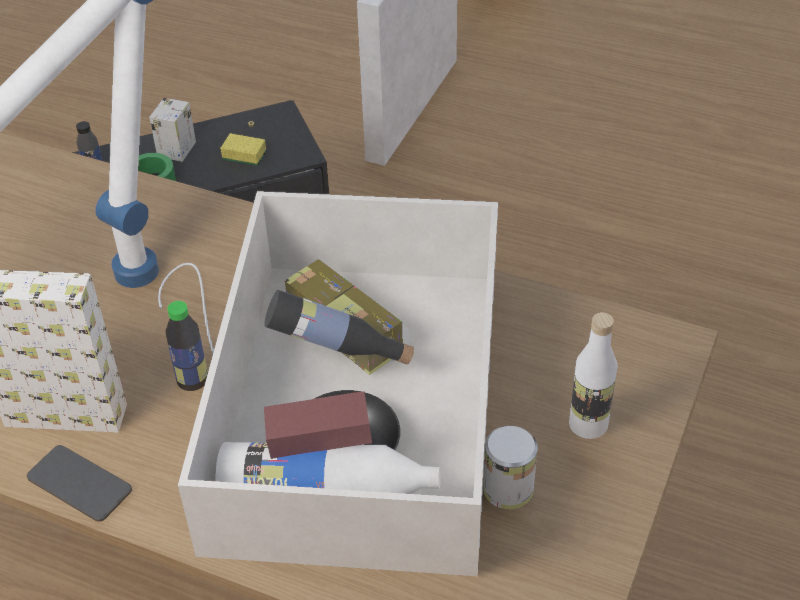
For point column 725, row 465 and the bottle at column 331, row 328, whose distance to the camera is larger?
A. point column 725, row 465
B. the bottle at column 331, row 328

A. point column 725, row 465

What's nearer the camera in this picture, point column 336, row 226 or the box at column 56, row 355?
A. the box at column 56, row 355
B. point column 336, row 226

A. the box at column 56, row 355

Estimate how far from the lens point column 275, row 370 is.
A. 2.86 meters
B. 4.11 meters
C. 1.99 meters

C. 1.99 meters

